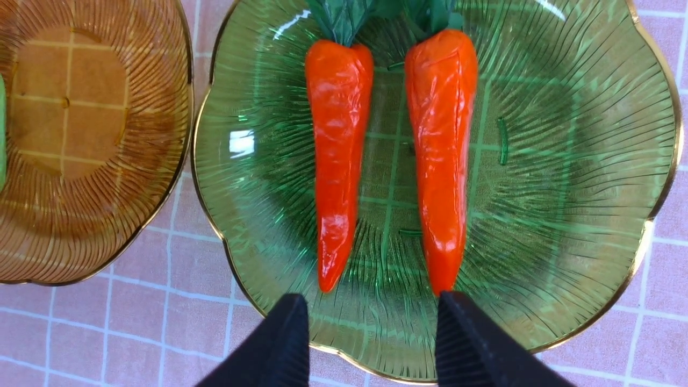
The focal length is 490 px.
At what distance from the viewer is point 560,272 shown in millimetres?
263

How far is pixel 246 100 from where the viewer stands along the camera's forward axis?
0.285 metres

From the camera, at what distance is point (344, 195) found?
26.4 cm

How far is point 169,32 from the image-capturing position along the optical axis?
298mm

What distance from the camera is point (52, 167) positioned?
0.345 metres

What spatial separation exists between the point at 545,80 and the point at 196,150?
7.74 inches

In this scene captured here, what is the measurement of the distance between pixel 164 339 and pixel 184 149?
133 millimetres

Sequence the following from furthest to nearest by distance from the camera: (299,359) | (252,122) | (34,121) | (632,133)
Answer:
(34,121)
(252,122)
(632,133)
(299,359)

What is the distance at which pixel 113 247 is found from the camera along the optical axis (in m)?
0.312

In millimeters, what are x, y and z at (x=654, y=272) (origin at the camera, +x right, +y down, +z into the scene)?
(162, 38, 265)

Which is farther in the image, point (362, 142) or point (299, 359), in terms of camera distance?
point (362, 142)

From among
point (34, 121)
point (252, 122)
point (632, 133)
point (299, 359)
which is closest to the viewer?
point (299, 359)

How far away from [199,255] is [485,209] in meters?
0.188

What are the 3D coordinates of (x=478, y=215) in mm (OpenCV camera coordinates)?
(72, 8, 283)

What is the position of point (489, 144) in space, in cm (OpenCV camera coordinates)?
(7.7, -3.3, 27.8)

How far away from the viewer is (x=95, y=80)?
0.333 meters

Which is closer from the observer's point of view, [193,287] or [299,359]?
[299,359]

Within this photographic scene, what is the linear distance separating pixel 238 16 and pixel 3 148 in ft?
0.684

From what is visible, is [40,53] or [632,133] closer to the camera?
[632,133]

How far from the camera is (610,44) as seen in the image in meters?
0.236

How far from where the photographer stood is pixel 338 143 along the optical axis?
258 mm

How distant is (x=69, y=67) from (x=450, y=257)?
28.6 centimetres

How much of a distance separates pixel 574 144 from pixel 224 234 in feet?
0.657
